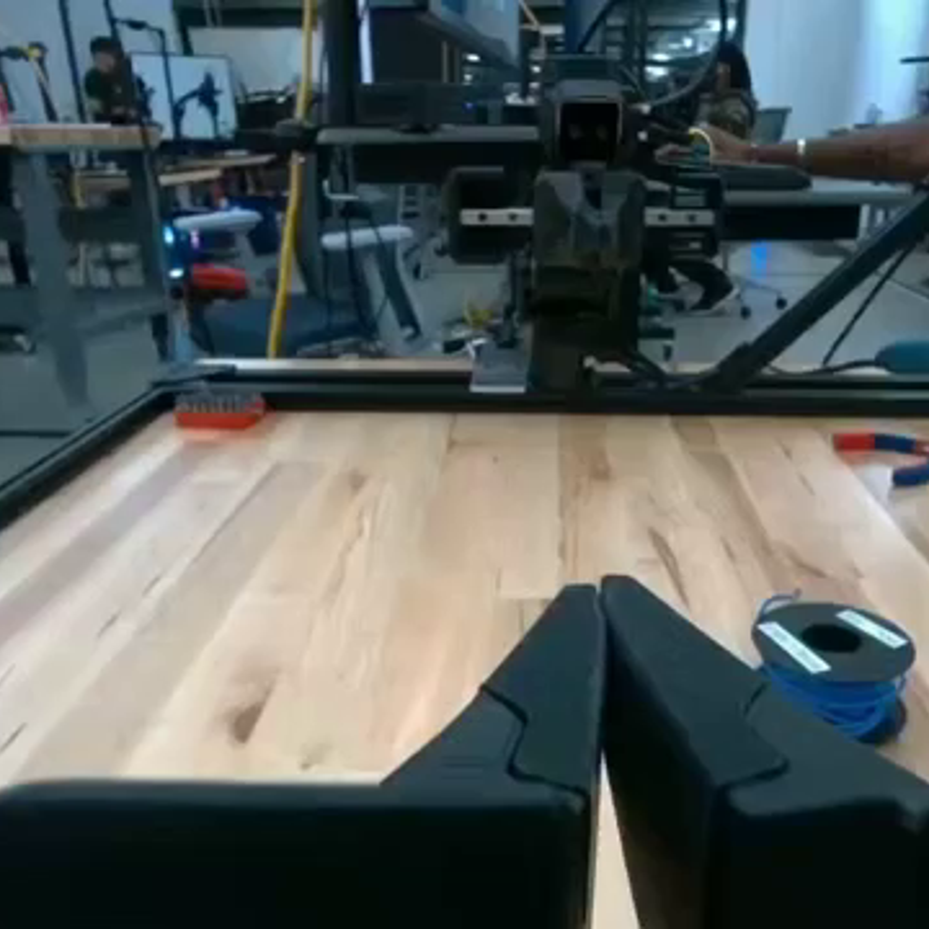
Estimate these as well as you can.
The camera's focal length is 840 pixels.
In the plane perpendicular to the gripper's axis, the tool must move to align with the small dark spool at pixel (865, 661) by 5.1 in to the right and 5.4 in down.
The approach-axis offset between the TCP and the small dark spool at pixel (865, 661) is 8.1 in.
